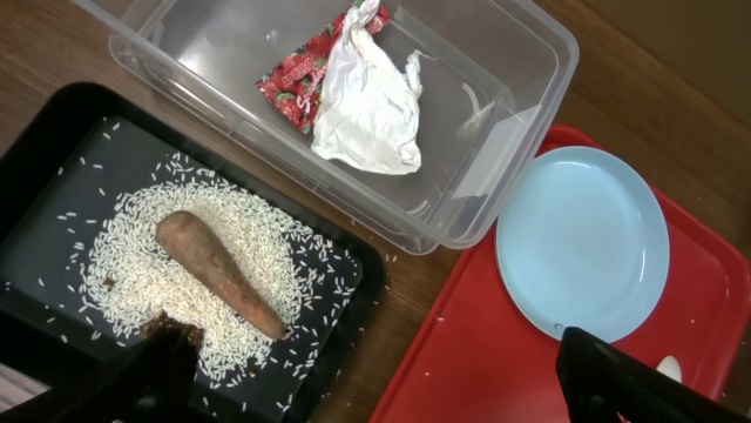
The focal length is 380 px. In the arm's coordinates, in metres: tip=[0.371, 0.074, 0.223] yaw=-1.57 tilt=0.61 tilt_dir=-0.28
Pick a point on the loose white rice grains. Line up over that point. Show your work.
Loose white rice grains: at (119, 270)
Spot straight below the gripper: (321, 287)
Offset right in the picture: about -0.156 m
Offset up in the picture: about 0.013 m
Picture right, in the arm's axes = (cos(yaw), sin(yaw)) = (cos(-1.57), sin(-1.57)) = (0.001, -1.000)
Picture up, in the arm's axes = (-sin(yaw), cos(yaw)) = (1.000, 0.001)
Move = offset right * picture right + offset up * picture up = -0.156 * (0.001, -1.000) + 0.013 * (1.000, 0.001) = (0.013, 0.156) m
Target = tip + move = (0.371, 0.074) + (0.013, 0.156) = (0.384, 0.230) m
Distance to move = sqrt(0.013^2 + 0.156^2) = 0.157 m
Lined up before moving (within 0.02 m)? 0.157 >= 0.02, so no
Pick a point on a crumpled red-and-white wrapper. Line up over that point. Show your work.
Crumpled red-and-white wrapper: at (298, 82)
Spot straight below the gripper: (321, 287)
Offset right in the picture: about -0.024 m
Offset up in the picture: about 0.168 m
Picture right, in the arm's axes = (cos(yaw), sin(yaw)) = (cos(-1.57), sin(-1.57)) = (0.001, -1.000)
Picture up, in the arm's axes = (-sin(yaw), cos(yaw)) = (1.000, 0.001)
Move = offset right * picture right + offset up * picture up = -0.024 * (0.001, -1.000) + 0.168 * (1.000, 0.001) = (0.168, 0.024) m
Target = tip + move = (0.371, 0.074) + (0.168, 0.024) = (0.539, 0.098) m
Distance to move = sqrt(0.168^2 + 0.024^2) = 0.170 m
Lined up before moving (within 0.02 m)? 0.170 >= 0.02, so no
